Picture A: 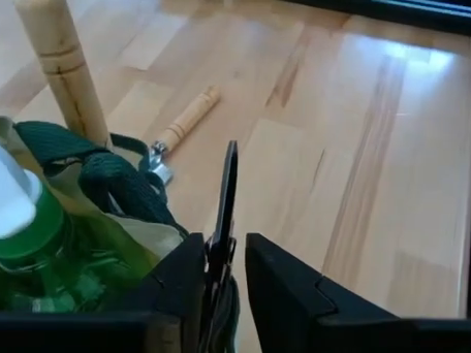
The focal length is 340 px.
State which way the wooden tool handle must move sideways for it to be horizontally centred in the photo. Right
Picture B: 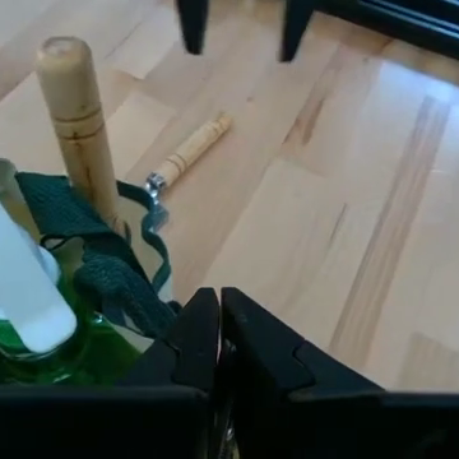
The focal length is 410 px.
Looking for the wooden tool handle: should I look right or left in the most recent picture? Left
